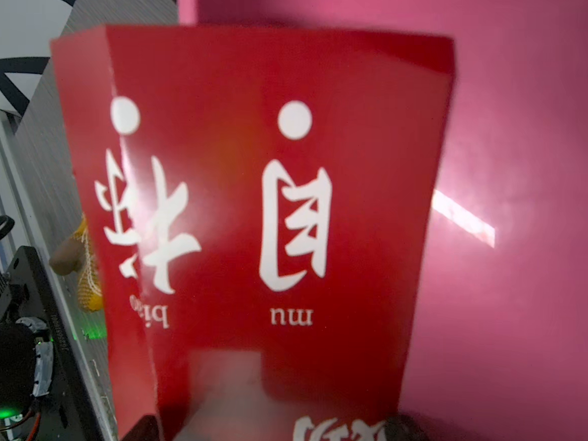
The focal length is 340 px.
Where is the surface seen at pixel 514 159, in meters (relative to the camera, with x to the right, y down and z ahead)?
(0.042, -0.011, 0.067)

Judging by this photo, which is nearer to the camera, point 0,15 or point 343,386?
point 343,386

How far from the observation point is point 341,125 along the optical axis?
7.1 centimetres

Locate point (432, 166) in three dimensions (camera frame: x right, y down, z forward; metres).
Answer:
(0.030, -0.011, 0.074)

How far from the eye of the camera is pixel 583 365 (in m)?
0.069

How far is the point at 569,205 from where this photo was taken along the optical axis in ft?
0.211

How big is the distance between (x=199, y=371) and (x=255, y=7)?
0.081 meters

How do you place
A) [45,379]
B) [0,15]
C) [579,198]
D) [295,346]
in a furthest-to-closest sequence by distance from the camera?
[0,15]
[45,379]
[295,346]
[579,198]

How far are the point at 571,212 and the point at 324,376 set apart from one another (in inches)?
2.45

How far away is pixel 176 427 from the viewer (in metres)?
0.086

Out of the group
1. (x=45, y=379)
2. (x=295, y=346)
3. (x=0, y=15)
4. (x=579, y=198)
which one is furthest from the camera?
(x=0, y=15)

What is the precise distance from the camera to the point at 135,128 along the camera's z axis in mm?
70

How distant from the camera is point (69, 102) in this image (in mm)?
82

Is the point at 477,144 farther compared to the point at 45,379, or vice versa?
the point at 45,379

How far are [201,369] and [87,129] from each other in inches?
2.38

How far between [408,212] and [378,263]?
1.3 cm

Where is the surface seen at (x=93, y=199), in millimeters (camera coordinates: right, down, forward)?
(-50, -5, 84)

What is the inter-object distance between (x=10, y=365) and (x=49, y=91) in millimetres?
256

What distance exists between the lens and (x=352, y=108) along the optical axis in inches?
2.75

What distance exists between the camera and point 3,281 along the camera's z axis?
0.290 m

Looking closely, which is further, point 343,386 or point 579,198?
point 343,386

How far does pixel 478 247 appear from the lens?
0.244 feet

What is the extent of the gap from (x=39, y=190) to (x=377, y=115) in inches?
14.31
